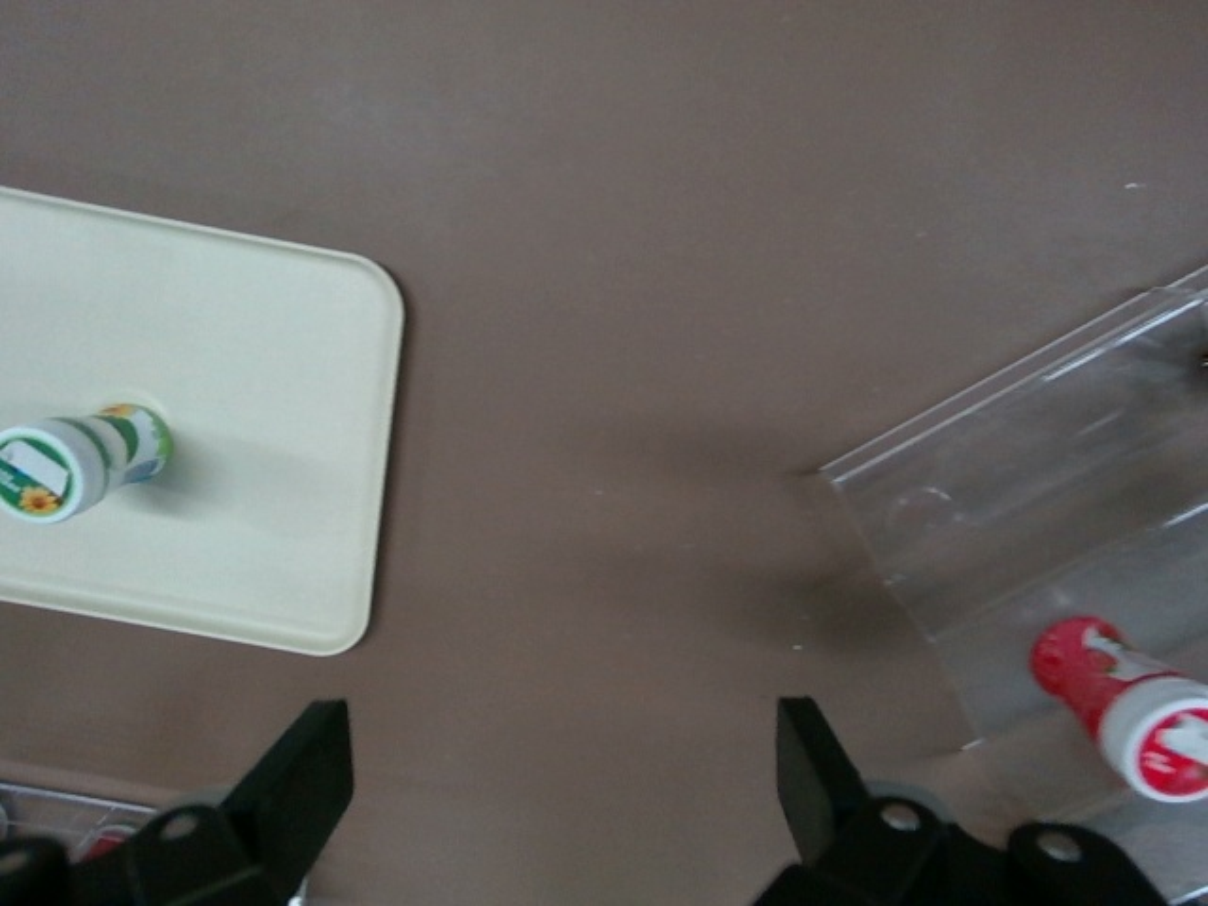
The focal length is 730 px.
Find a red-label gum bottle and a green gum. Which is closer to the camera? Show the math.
Red-label gum bottle: pixel (1129, 693), depth ≈ 32.7 cm
Green gum: pixel (74, 465), depth ≈ 38.6 cm
Depths: 32.7 < 38.6
Answer: red-label gum bottle
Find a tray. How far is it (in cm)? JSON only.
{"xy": [263, 376], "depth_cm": 45.7}
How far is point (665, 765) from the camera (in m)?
0.524
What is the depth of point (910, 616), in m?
0.492
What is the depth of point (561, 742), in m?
0.521
